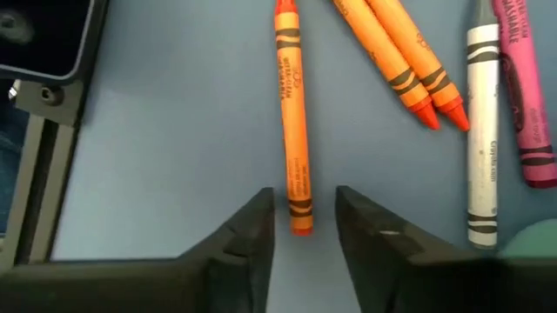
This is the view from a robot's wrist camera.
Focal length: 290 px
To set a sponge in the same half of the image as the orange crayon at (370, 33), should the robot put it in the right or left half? right
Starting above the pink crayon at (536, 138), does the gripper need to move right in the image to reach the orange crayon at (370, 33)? no
